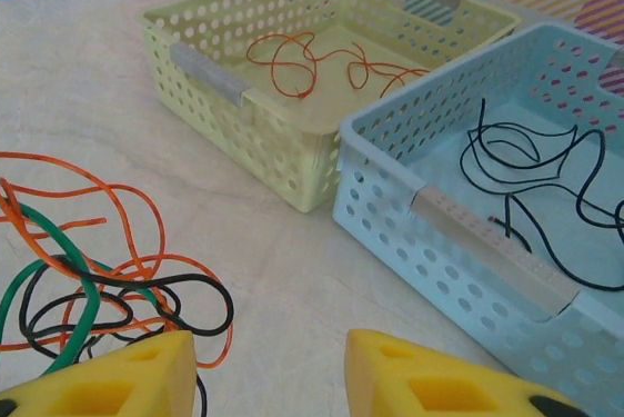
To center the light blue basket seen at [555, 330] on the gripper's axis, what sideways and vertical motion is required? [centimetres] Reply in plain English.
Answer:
The alignment correction needed for the light blue basket seen at [555, 330] in the gripper frame is 13.4 cm right and 7.5 cm down.
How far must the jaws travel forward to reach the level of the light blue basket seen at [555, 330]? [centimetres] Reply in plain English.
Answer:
8.4 cm in the pointing direction.
